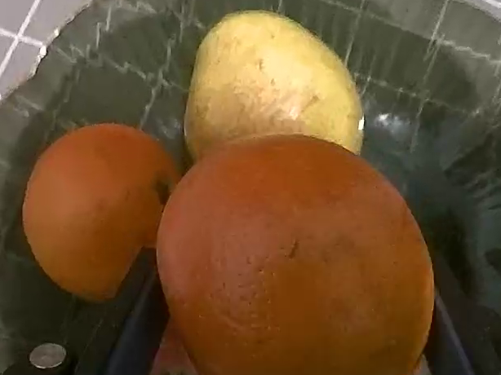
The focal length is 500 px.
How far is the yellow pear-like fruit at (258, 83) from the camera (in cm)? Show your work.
Physical size ≈ 5.6 cm
Edge pixels: (188, 88), (353, 78)
Size in the image = sqrt((353 - 188)^2 + (88 - 78)^2) = 165 px
Distance from the camera = focal length * physical size / size in the image = 500 * 5.6 / 165 = 17.0 cm
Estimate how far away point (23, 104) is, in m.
0.161
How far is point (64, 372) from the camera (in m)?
0.068
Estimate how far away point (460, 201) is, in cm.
21.2
